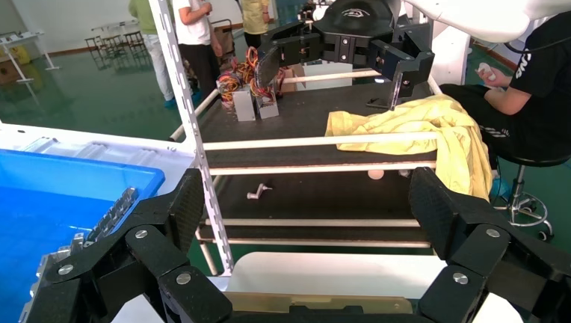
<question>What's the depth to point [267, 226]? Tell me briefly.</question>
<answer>From the lens, point [267, 226] is about 1.46m away.</answer>
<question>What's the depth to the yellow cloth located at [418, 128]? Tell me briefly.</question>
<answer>From the lens, the yellow cloth located at [418, 128] is about 1.08m away.</answer>
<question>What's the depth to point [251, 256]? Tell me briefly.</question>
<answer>From the lens, point [251, 256] is about 0.82m away.</answer>
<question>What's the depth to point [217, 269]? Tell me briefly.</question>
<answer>From the lens, point [217, 269] is about 1.65m away.</answer>
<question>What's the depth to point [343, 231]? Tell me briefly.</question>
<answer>From the lens, point [343, 231] is about 1.39m away.</answer>
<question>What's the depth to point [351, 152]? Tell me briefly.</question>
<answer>From the lens, point [351, 152] is about 1.18m away.</answer>
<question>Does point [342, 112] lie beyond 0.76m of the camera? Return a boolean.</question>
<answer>true</answer>
